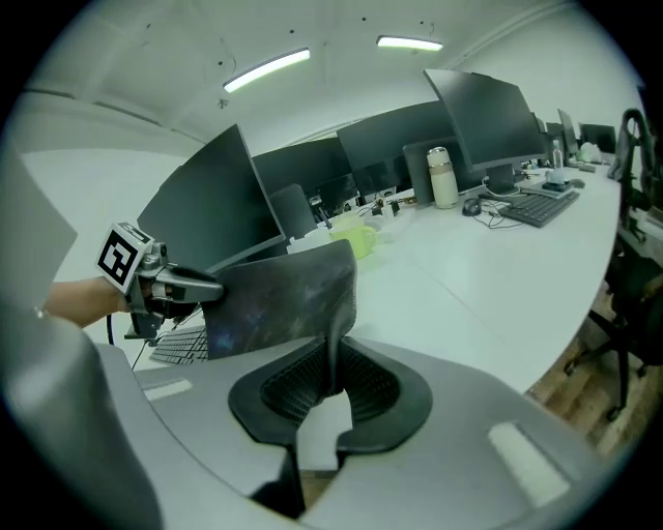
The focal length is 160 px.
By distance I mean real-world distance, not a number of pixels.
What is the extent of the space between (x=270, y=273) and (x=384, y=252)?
27.8 centimetres

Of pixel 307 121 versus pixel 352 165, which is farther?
pixel 307 121

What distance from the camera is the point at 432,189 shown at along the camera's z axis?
1.695ft

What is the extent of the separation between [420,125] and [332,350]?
3.059 feet

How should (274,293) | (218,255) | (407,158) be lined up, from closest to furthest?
1. (274,293)
2. (218,255)
3. (407,158)

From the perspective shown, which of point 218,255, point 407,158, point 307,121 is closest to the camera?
point 218,255

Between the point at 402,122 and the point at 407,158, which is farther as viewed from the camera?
the point at 402,122

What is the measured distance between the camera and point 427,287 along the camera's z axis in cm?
21.9

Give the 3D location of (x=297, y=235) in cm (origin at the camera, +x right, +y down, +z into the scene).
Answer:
(-13.2, -9.7, 56.9)

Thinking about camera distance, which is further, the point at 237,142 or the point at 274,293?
the point at 237,142

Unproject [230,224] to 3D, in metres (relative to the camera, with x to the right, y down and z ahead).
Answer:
(-0.264, -0.096, 0.353)

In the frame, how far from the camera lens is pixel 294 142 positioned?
2542 mm

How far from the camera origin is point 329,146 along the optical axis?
2.406 ft

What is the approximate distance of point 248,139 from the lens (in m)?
2.460

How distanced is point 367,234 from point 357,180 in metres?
0.513

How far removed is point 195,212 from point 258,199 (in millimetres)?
200

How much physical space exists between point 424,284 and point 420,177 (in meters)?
0.482

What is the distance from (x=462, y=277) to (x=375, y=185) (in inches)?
26.32

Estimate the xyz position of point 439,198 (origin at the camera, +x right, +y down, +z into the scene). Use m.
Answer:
(0.376, -0.224, 0.468)

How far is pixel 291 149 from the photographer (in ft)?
2.102

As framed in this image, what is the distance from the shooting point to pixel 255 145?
2.528m

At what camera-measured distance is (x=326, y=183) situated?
778 millimetres

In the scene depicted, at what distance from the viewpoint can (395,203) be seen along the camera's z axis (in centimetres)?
50.7
